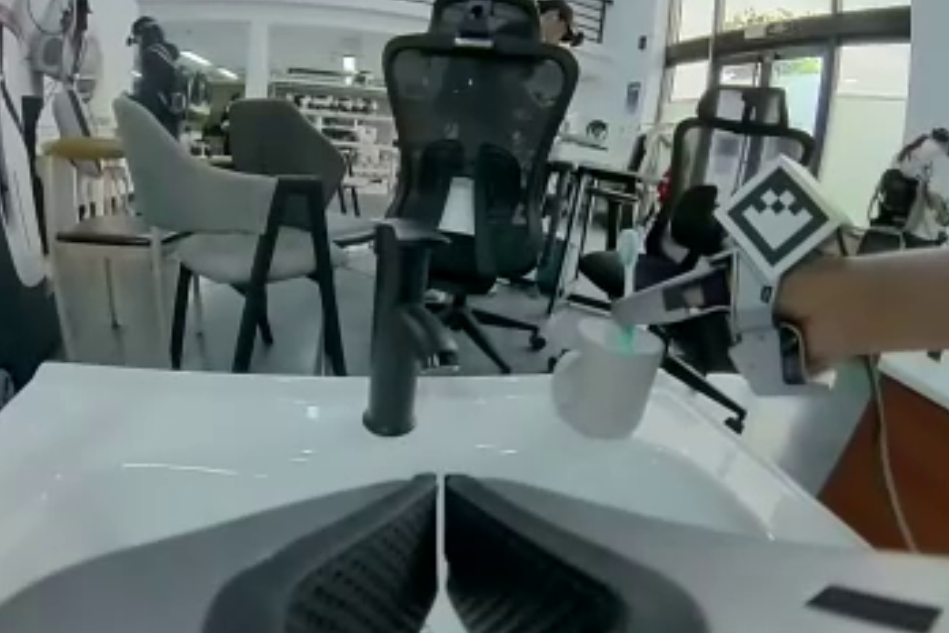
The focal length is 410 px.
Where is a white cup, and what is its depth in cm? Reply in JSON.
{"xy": [604, 383], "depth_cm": 33.3}
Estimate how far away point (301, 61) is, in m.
5.61
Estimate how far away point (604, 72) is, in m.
5.55
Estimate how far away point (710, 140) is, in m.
1.31
